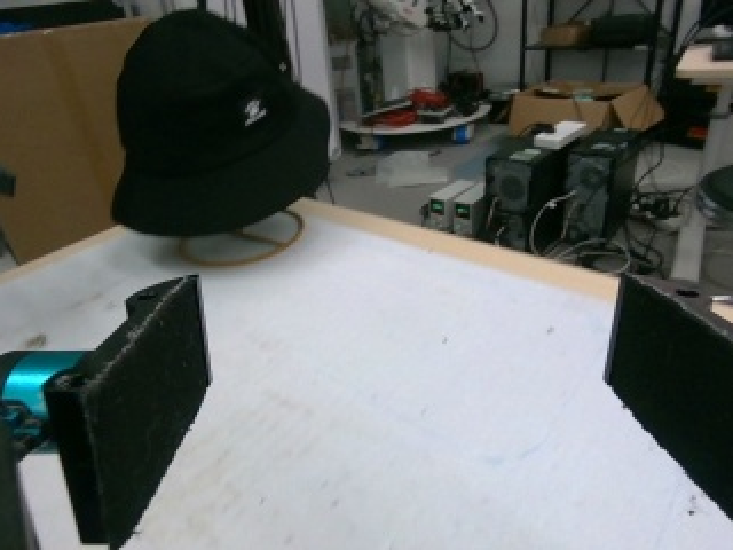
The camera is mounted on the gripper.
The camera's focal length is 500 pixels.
Query: depth of the spot at pixel [422, 145]
Report lengths in cm. Answer in a sentence.
Result: The distance between the lens and the spot at pixel [422, 145] is 299.4 centimeters.
Query: What depth would a depth sensor at the camera report for the small white logo? Report lengths in cm. Answer in a sentence.
Result: The small white logo appears at a camera distance of 49.5 centimeters.
Query: The spot at pixel [223, 124] to the spot at pixel [308, 312], how far? Report lengths in cm. Answer in a sentence.
Result: The direct distance between the spot at pixel [223, 124] and the spot at pixel [308, 312] works out to 20.3 centimeters.
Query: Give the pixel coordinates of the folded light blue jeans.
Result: No folded light blue jeans in view, so I can't say.
